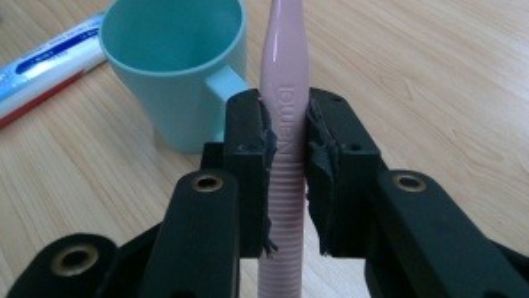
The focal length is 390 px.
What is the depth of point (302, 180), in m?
0.10
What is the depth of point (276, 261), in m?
0.10
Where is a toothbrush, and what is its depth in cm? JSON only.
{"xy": [283, 54], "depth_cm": 9.5}
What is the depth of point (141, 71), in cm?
20.0
